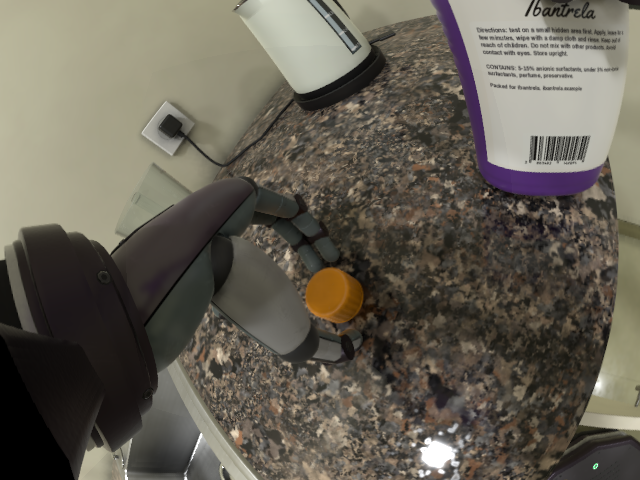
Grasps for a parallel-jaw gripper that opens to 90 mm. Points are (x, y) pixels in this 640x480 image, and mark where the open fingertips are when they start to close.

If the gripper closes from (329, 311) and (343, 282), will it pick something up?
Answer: No

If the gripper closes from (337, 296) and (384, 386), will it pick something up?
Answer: No

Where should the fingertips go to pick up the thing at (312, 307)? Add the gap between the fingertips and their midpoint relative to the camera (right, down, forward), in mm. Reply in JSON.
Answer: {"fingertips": [[321, 332], [355, 263]], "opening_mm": 61, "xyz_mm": [15, 45, 190]}

